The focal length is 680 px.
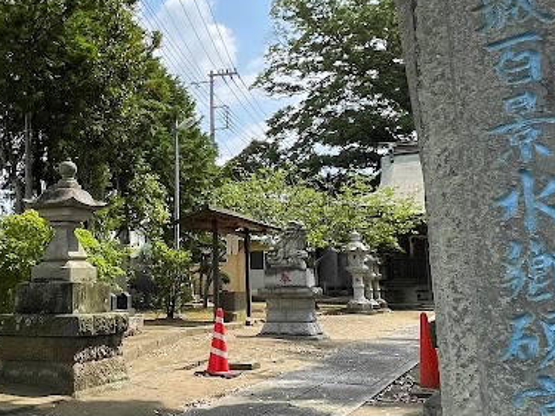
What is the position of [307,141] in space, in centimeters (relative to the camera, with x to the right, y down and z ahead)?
(133, -325, 3314)

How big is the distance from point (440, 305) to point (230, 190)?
21.6 m

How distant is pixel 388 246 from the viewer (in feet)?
89.7

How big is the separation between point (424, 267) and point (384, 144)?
6.13 metres

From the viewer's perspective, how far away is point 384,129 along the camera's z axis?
31669 millimetres

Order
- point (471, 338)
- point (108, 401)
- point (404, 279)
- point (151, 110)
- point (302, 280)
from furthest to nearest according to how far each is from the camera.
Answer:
point (404, 279) > point (151, 110) > point (302, 280) > point (108, 401) > point (471, 338)

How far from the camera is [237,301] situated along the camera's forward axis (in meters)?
20.9

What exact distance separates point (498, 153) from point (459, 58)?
344 millimetres

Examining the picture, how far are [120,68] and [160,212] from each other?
14.8ft

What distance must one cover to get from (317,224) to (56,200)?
15859mm

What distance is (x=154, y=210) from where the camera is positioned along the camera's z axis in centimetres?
2044

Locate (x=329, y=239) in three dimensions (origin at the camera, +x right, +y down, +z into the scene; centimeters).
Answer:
(163, 99, 2344)

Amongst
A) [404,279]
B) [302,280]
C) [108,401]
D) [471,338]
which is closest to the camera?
[471,338]

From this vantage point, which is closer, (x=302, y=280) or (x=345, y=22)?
(x=302, y=280)

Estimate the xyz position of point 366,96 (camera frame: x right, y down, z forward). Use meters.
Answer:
(4.00, -5.20, 32.17)

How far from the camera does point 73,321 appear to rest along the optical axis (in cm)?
718

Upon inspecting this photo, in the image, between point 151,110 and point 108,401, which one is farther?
point 151,110

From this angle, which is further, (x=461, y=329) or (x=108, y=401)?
(x=108, y=401)

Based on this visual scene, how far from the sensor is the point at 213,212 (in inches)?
631

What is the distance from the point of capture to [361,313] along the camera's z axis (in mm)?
23630

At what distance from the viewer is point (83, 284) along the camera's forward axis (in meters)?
7.59

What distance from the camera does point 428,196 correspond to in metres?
2.44

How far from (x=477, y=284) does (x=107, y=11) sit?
57.6ft
